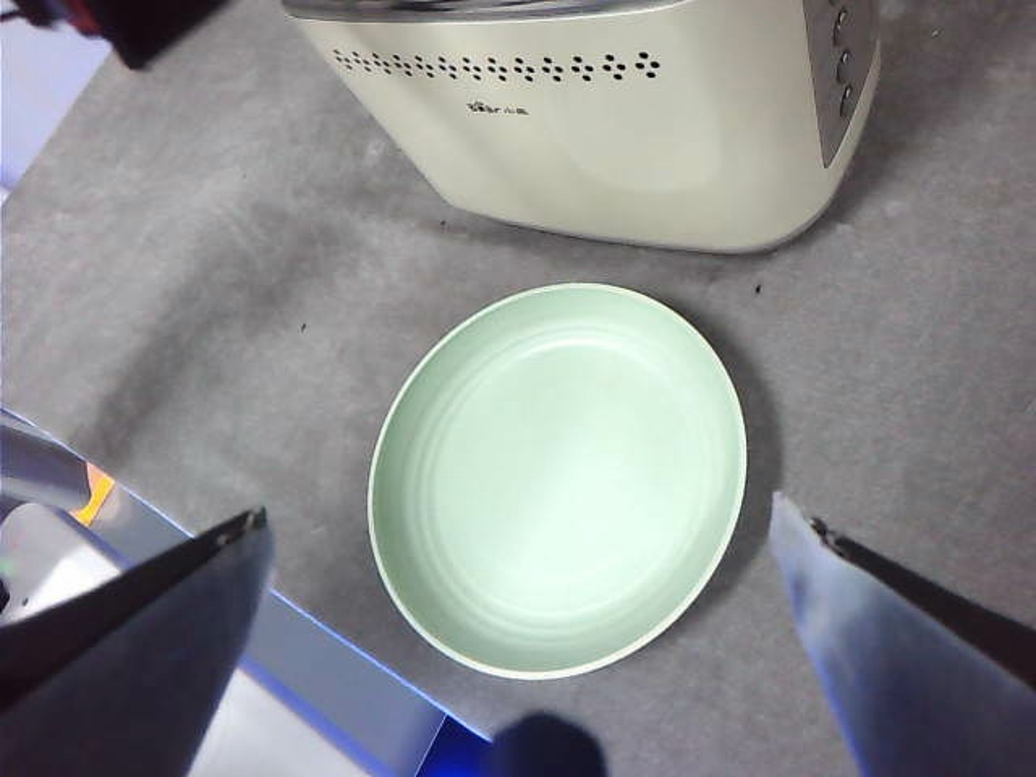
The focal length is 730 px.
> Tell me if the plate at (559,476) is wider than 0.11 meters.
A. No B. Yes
B
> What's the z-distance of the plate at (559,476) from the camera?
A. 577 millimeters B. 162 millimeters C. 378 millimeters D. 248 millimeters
C
